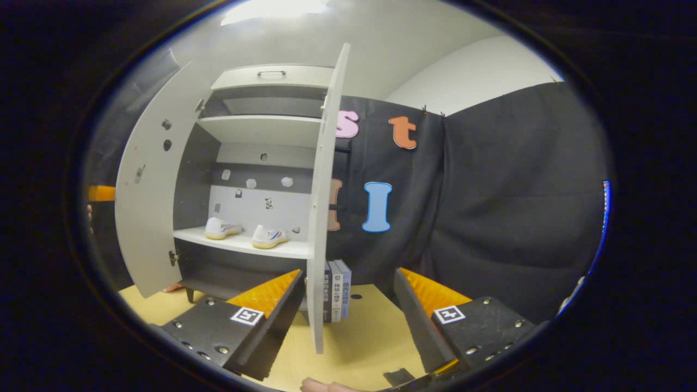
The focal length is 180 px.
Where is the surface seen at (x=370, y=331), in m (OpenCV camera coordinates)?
(0.086, 0.604, 0.514)

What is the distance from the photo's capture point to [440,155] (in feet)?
3.701

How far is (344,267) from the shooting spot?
2.182 ft

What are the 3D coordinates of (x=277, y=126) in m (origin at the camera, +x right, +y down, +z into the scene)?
(-0.264, -0.309, 0.556)

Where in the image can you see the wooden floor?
(359, 343)

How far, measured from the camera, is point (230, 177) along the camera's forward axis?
0.674 m

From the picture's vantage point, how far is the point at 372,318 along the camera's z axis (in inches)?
24.40

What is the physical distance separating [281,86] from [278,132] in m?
0.220

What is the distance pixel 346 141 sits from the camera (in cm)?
102.8

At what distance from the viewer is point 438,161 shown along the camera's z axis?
1.112 m

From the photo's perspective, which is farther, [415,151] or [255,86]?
[415,151]

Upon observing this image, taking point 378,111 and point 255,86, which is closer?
point 255,86

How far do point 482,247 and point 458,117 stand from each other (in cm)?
106.9

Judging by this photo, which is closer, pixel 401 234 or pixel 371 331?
pixel 371 331

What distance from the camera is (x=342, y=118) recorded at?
1015 mm

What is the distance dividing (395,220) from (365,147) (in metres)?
0.553

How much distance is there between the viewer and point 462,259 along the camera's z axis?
837 millimetres

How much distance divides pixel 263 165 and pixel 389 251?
2.989 feet
